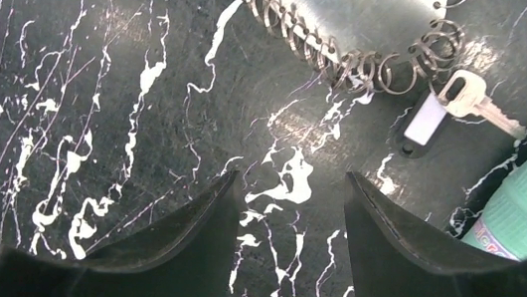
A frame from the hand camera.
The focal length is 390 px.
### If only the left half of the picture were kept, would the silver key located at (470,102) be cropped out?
yes

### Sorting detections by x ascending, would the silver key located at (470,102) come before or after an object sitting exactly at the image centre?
after

